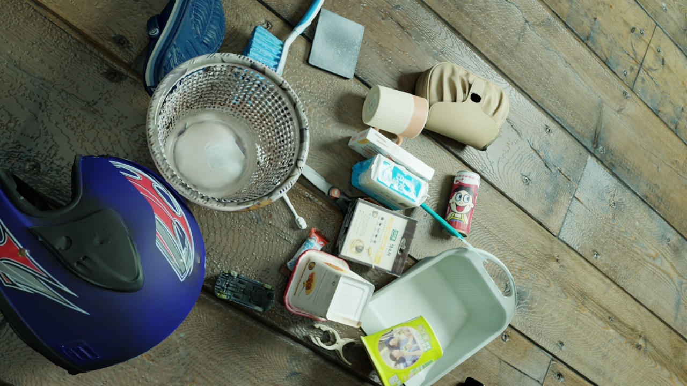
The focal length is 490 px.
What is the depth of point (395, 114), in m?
0.93
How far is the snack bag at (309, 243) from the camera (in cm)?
89.2
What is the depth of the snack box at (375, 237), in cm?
91.8
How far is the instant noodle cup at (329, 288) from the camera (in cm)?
83.8
